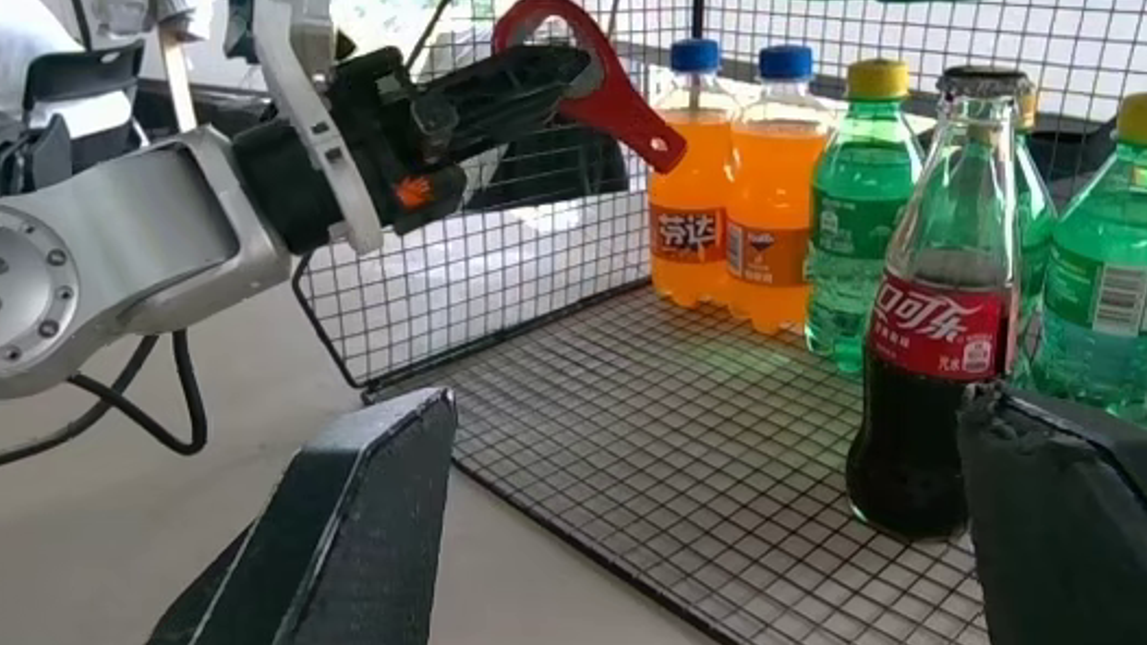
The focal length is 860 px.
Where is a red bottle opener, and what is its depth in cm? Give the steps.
Pixel: (602, 101)
Edge pixels: (565, 115), (618, 60)
Size in the image = sqrt((618 - 565)^2 + (115 - 60)^2) = 76 px
Real size ≈ 3.2 cm
Distance from the camera = focal length * real size / size in the image = 860 * 3.2 / 76 = 36.2 cm
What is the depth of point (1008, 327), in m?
0.31
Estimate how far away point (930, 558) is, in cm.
33.4
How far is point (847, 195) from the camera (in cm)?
42.5
